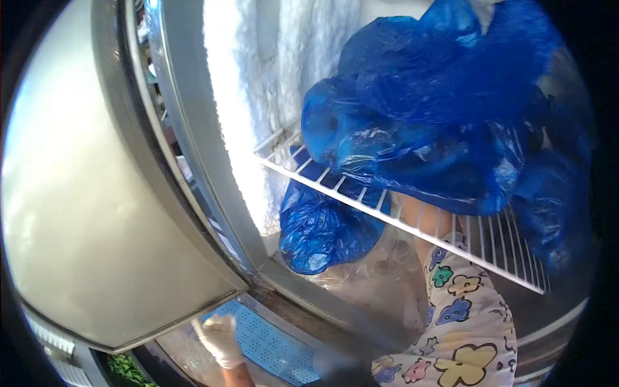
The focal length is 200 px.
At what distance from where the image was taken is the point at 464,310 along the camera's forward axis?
0.134 metres

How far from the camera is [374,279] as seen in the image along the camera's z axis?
1.312 ft

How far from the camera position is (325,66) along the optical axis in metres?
0.331

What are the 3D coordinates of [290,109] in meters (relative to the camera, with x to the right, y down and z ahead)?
(-0.020, -0.142, 0.308)

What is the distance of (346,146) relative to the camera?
0.596 feet

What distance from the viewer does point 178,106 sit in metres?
0.160

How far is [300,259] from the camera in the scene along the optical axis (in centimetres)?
37.5

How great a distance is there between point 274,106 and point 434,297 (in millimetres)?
354

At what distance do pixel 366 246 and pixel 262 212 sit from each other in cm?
22.2

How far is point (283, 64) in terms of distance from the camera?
0.249m

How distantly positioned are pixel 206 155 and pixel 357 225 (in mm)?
298

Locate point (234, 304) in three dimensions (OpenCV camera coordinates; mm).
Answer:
(-459, 735, 1125)

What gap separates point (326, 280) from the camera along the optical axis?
403mm

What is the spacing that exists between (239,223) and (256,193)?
6.2 cm

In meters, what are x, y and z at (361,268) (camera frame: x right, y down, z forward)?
(0.122, 0.152, 0.380)

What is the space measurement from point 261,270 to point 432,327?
0.402m

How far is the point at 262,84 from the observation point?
0.773 ft
